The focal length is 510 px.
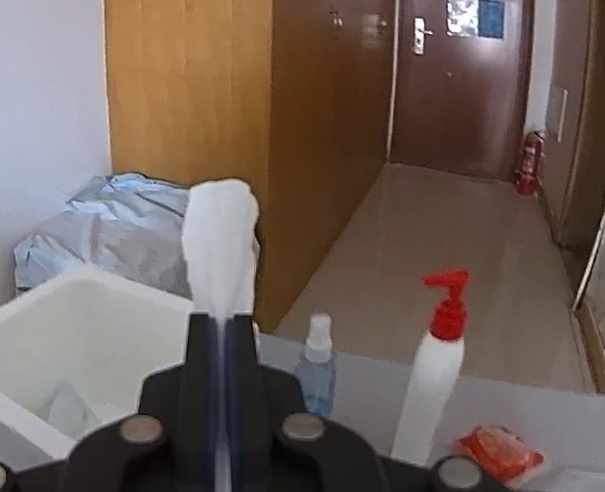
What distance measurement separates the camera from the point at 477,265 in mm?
2442

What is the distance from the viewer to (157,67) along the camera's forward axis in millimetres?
1450

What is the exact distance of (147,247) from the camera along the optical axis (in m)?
1.288

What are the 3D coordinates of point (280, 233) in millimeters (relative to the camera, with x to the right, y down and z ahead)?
(-75, -43, 1703)

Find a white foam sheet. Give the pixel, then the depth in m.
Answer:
(218,247), 0.140 m

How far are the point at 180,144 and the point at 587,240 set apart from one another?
2.274 meters

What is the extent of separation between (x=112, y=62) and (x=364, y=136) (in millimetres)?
1656

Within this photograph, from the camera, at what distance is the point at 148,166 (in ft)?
5.296

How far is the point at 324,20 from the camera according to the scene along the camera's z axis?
1742 mm

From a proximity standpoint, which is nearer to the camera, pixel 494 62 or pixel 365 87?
pixel 365 87

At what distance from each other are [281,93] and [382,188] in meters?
1.980

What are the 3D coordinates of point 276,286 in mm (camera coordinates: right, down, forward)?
(-92, 142, 1793)

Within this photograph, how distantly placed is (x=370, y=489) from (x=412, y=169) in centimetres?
387.5

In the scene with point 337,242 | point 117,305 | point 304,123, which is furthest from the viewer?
point 337,242

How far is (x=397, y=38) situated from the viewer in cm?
349.1

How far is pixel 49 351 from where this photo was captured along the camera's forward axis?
1.214 ft

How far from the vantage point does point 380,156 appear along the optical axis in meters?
3.519
